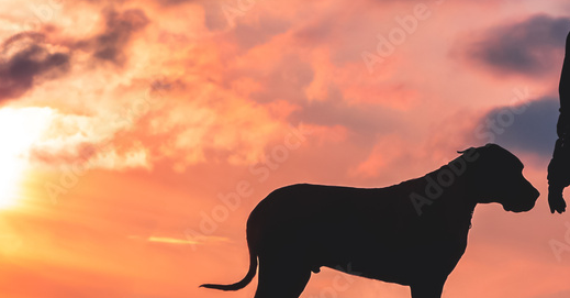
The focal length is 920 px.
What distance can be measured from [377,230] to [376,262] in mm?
343

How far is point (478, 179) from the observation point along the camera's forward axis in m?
10.0

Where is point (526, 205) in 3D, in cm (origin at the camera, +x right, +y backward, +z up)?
(273, -1024, -64)

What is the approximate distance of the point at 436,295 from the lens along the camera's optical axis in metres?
9.51

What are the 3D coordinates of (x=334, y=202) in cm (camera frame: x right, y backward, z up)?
(54, -989, -58)

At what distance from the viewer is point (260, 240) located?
9907 mm

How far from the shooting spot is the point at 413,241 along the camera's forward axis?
385 inches

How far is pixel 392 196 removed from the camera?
1003 centimetres

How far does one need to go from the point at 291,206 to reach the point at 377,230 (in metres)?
0.95

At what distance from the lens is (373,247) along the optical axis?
9.83m

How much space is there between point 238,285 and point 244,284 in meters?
0.06

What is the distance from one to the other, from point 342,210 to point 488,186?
5.45 ft

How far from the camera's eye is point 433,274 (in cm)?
960

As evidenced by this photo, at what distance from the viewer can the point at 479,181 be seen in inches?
395

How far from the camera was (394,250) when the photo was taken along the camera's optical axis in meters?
9.80

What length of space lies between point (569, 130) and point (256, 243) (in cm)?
394

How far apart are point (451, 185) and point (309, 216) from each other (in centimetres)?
161

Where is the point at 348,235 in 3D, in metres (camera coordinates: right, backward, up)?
(0.69, -9.82, -0.93)
